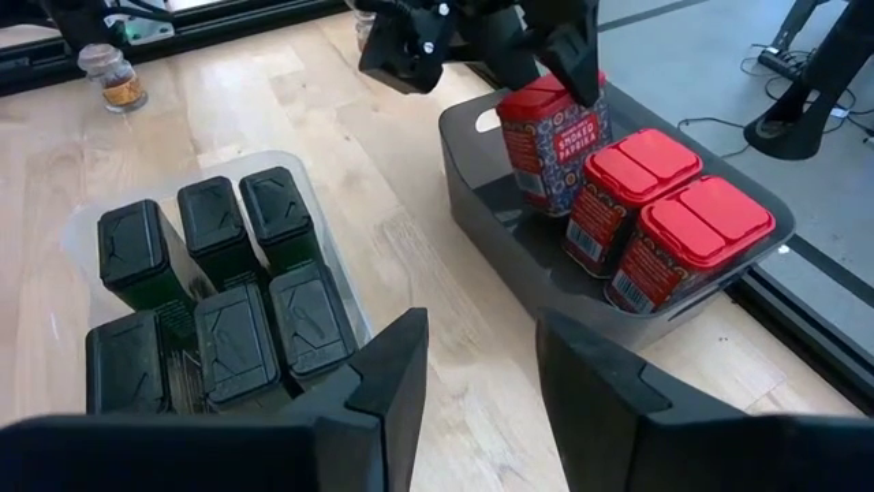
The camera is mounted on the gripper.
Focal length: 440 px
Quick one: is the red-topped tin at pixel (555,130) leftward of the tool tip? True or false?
False

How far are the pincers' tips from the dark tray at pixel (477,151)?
My estimate: 27.0 cm.

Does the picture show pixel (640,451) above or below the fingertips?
In the picture, pixel (640,451) is below the fingertips.

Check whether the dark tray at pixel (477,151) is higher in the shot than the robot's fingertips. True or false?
True.

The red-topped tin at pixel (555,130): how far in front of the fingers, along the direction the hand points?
Approx. 18.2 cm.

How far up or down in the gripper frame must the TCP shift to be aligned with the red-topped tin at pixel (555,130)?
Should be 2.8 cm up.

